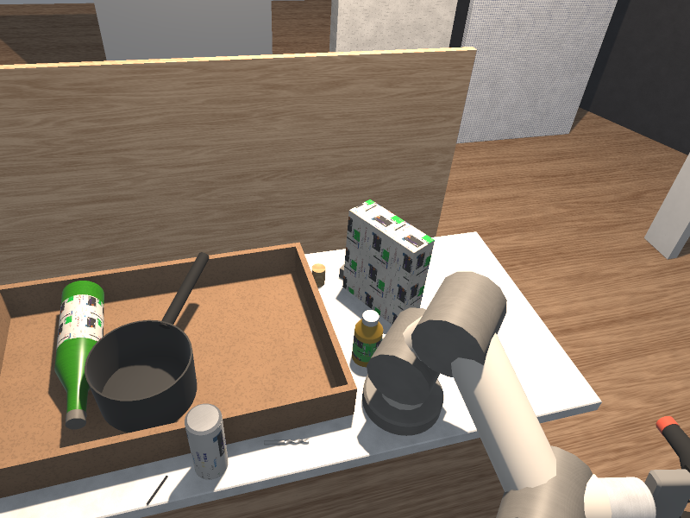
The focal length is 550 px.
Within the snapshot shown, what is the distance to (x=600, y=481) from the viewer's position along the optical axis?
0.736 m

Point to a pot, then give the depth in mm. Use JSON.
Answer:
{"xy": [146, 368], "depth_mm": 1005}

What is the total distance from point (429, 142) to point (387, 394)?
0.772 m

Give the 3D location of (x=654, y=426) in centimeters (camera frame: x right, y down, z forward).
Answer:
(98.4, 53.1, 174.4)

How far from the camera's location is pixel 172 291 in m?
1.164

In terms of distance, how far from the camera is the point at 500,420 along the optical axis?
740 millimetres

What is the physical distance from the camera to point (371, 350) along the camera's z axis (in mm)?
1019

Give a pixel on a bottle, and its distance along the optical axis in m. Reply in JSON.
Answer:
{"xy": [366, 337], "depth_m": 0.997}

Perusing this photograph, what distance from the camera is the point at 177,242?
56.11 inches

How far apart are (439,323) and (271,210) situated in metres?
0.791

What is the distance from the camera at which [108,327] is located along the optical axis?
3.535ft

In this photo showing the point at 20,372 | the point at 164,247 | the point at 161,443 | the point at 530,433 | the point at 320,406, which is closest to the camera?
the point at 530,433

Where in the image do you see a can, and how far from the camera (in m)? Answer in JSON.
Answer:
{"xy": [207, 440], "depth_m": 0.786}

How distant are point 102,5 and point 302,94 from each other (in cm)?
159.4

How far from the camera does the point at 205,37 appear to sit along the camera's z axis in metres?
2.536

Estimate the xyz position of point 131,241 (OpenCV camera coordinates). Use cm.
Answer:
(-54.0, -4.5, 138.5)

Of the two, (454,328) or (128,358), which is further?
(128,358)

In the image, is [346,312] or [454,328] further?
[346,312]

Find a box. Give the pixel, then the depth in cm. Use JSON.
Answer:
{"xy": [385, 260], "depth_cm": 105.9}

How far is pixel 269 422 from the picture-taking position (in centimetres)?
90.4

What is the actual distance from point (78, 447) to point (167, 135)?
2.291 ft
